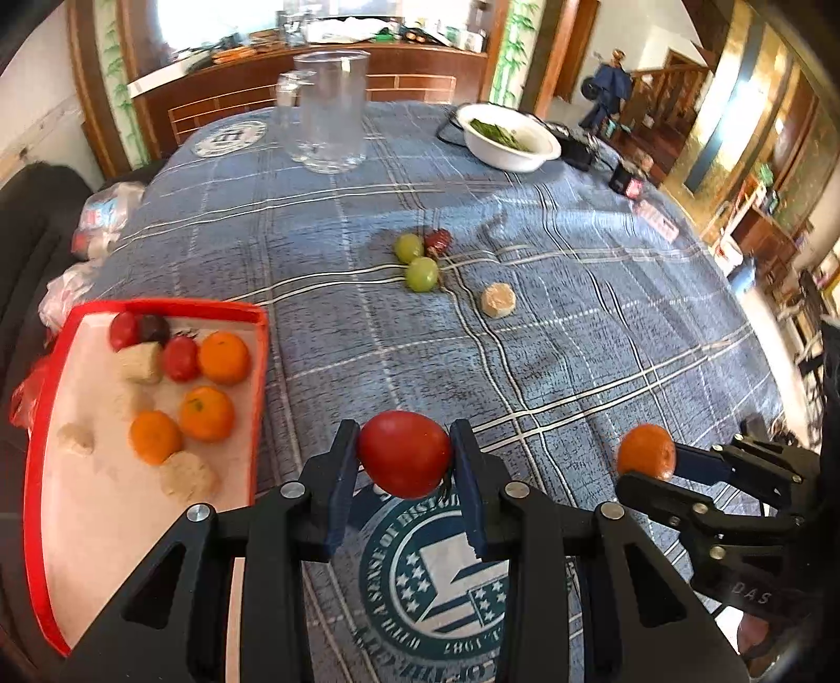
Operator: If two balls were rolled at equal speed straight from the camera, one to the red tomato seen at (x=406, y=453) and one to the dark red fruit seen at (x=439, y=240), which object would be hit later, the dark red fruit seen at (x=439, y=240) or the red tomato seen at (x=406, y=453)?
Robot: the dark red fruit
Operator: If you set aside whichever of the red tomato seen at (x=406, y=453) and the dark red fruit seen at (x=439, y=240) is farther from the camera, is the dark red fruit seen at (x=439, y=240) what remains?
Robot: no
